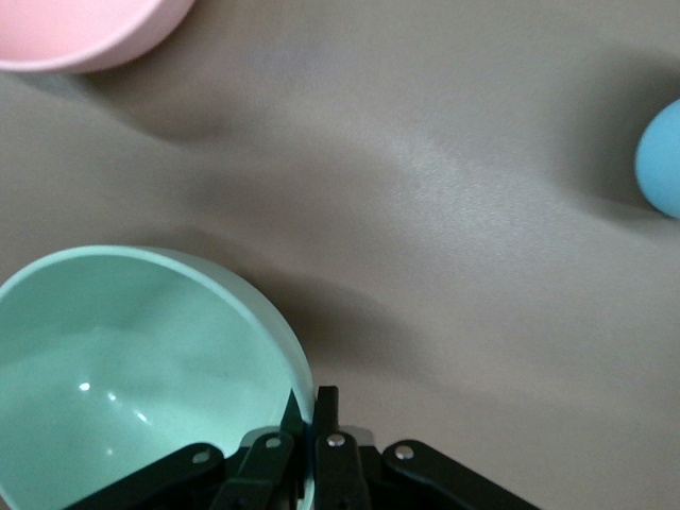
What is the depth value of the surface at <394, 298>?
20.6 centimetres.
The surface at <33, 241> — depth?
Roughly 20.6 centimetres.
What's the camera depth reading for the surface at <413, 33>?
The camera is 18.4 centimetres from the surface at <413, 33>.
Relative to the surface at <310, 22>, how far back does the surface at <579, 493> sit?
3.7 centimetres behind.
